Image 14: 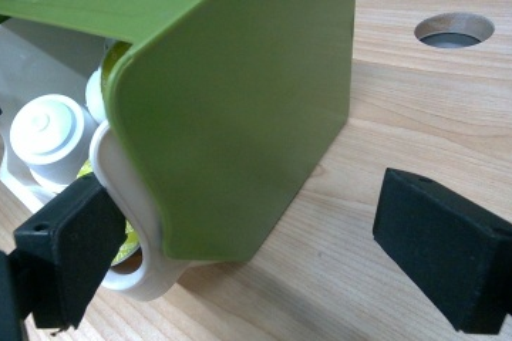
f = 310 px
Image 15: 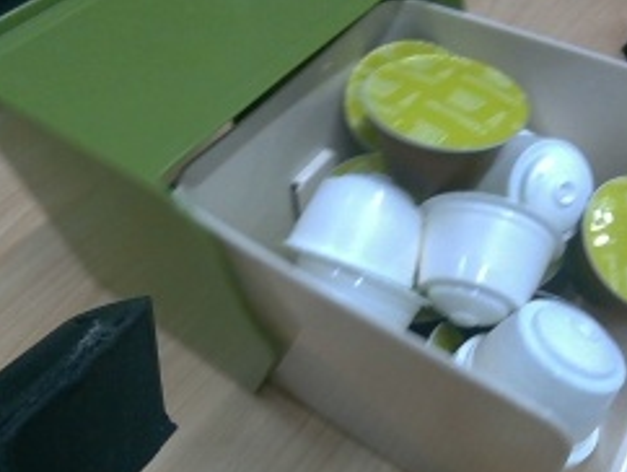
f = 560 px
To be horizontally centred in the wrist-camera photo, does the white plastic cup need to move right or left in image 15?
Left
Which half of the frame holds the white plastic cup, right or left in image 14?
Left
